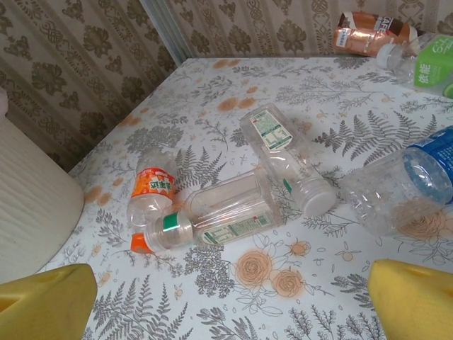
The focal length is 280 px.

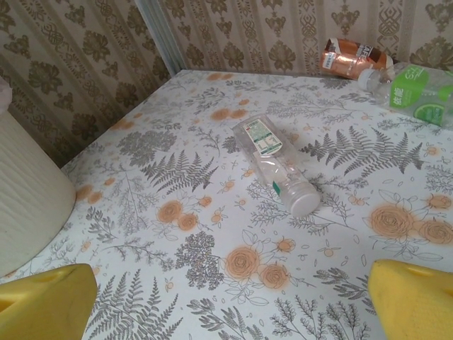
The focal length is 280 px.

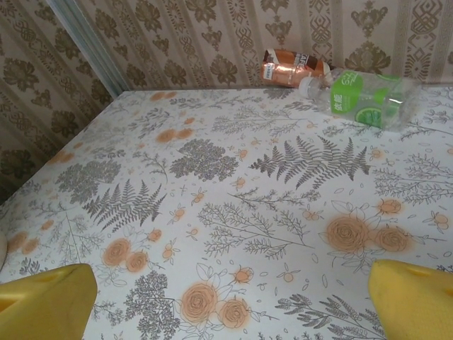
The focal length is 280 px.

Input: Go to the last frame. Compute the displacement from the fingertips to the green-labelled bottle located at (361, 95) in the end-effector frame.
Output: Right 0.173 metres, up 0.008 metres, forward 0.292 metres
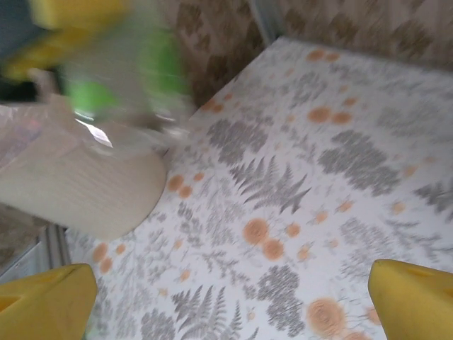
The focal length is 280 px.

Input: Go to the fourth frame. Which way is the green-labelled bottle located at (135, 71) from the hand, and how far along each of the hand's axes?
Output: Left 0.044 metres, up 0.059 metres, forward 0.067 metres
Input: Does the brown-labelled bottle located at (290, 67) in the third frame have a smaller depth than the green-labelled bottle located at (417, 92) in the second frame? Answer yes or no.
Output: No
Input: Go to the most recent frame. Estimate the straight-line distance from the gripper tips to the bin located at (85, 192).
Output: 0.390 metres
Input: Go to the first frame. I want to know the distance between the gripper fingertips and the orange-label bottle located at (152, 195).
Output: 0.299 metres
